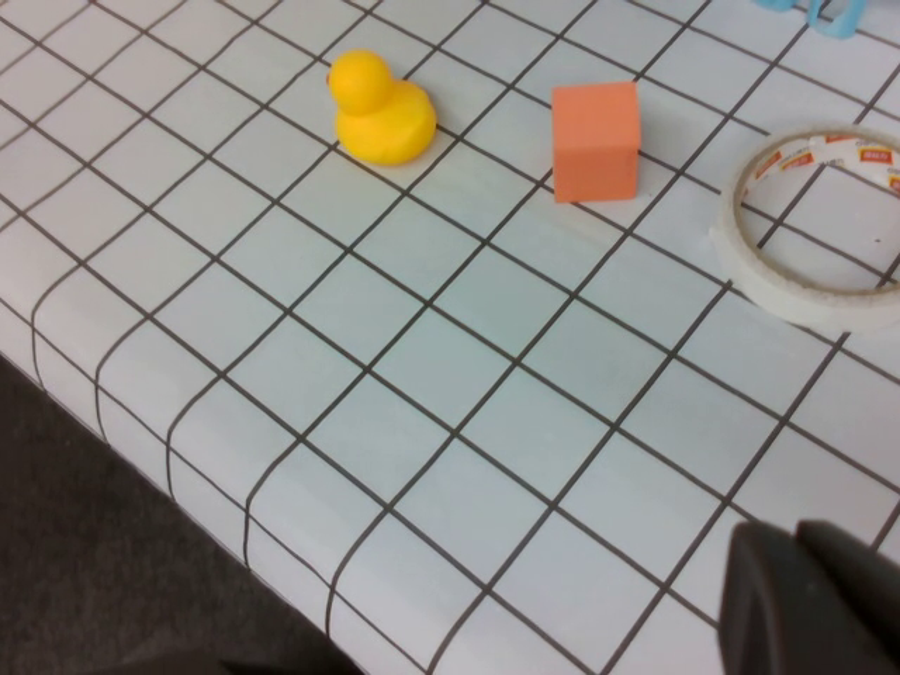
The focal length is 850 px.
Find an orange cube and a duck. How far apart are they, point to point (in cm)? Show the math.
Orange cube: pixel (595, 116), depth ~ 35.9 cm
Duck: pixel (386, 123), depth ~ 39.4 cm
Difference in the image plane ~ 9.1 cm
Depth difference = 39.4 - 35.9 = 3.5 cm
Straight-line distance = sqrt(difference in the image plane**2 + depth difference**2) = sqrt(9.1**2 + 3.5**2) = 9.7 cm
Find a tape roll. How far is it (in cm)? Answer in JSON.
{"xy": [866, 151], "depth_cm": 36.6}
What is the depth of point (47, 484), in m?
1.254
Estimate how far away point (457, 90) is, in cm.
42.6
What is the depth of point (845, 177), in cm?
37.4
